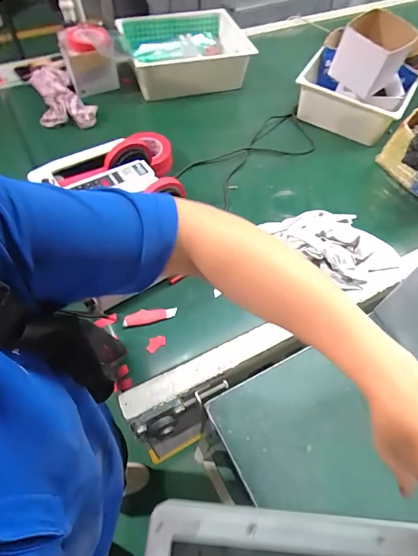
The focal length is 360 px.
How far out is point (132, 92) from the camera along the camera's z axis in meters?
1.095

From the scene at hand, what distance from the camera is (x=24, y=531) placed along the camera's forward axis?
23.9 centimetres

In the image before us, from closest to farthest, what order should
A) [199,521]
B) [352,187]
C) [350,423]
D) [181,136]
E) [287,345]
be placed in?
[199,521], [350,423], [287,345], [352,187], [181,136]

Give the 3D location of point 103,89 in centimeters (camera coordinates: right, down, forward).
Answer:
(-32.9, -59.1, 112.1)

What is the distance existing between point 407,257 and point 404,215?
19.0 cm

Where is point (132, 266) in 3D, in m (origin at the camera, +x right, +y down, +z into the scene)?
(-0.060, -0.009, 0.281)

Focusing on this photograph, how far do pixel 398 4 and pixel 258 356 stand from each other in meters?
1.801

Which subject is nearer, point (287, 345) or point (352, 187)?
point (287, 345)

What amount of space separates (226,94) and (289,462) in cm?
103.9

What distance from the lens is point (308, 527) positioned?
0.271m

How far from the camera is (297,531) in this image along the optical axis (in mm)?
268

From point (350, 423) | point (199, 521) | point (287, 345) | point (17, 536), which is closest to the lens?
point (17, 536)

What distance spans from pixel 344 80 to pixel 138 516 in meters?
1.418

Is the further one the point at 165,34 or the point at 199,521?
the point at 165,34

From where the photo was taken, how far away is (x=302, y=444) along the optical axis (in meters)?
0.583

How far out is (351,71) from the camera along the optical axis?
93.6 cm

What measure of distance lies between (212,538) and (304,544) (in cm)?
6.7

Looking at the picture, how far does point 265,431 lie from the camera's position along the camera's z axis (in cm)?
59.3

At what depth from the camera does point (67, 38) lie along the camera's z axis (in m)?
0.959

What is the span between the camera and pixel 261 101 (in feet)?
3.927

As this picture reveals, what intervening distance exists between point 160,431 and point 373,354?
426 millimetres

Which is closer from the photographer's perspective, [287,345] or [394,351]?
[394,351]

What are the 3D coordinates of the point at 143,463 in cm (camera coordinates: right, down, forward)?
(-21.3, 60.4, 116.5)
